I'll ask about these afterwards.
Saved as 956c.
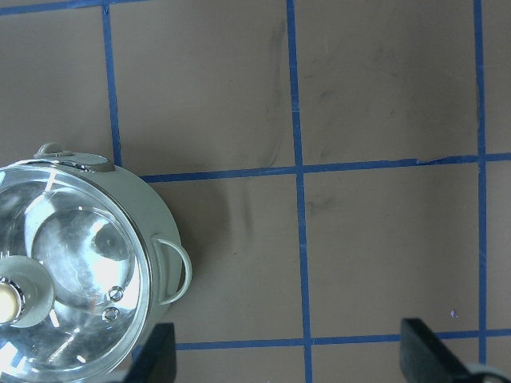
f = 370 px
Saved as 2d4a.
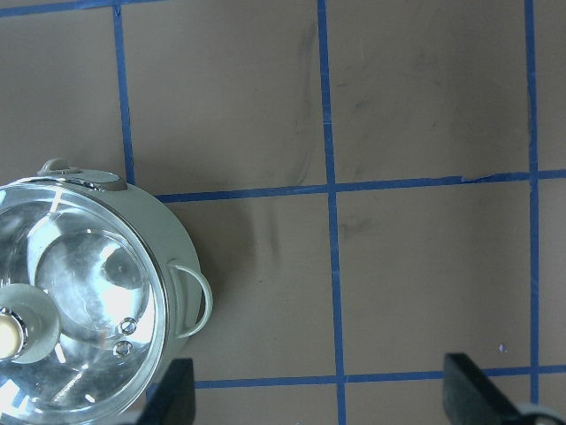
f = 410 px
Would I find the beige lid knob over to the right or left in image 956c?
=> left
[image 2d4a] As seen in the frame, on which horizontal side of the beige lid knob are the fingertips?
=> right
